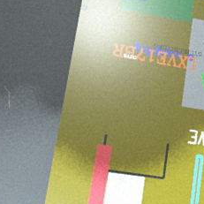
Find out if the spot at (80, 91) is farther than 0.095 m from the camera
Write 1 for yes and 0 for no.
1
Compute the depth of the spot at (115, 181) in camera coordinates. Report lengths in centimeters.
Roughly 16.3 cm from the viewpoint.
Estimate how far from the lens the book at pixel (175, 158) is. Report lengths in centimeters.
Roughly 16.5 cm.
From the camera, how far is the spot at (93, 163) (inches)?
6.4 in, roughly.
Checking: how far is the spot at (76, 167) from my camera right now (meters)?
Around 0.163 m.
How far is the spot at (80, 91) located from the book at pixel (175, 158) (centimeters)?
Somewhere around 5.5 cm.
